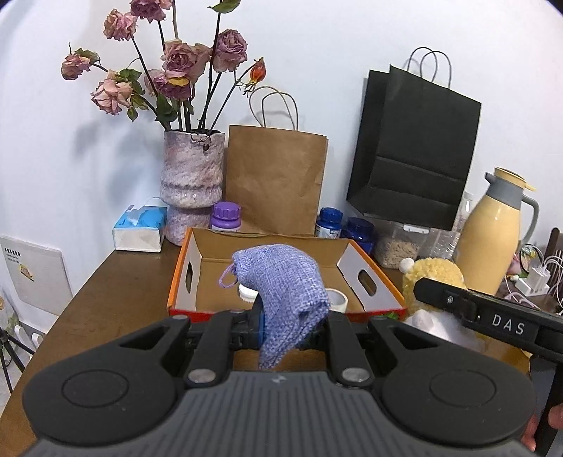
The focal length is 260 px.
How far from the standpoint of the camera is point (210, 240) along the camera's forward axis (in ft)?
1.57

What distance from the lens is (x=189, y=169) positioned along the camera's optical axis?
0.45 meters

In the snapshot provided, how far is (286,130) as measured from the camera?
1.593ft

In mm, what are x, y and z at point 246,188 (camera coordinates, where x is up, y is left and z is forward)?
(97, 69, 537)

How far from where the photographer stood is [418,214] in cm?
52.1

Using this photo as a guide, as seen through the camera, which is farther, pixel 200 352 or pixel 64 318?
pixel 64 318

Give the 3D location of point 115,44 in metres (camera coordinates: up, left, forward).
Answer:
(0.465, 0.401, 0.416)

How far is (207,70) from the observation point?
478 millimetres

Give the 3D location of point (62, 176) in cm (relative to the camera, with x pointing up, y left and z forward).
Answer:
(16.7, 62.0, 54.3)

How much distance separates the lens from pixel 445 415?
3.8 cm

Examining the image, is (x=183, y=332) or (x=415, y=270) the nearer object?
(x=183, y=332)

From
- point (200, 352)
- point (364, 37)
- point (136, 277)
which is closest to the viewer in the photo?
point (200, 352)

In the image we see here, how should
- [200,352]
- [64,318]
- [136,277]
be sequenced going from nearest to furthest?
[200,352] < [64,318] < [136,277]

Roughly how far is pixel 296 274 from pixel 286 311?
17 millimetres

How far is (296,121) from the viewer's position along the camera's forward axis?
0.54m

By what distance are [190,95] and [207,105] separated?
0.134ft

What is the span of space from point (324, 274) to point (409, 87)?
1.414 feet

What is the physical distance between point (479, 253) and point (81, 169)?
957 millimetres

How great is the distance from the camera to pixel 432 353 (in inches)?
2.44

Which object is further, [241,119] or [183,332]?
[241,119]

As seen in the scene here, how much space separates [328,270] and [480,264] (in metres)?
0.32

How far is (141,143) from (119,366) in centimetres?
61.7

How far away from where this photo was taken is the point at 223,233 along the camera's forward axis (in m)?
0.48
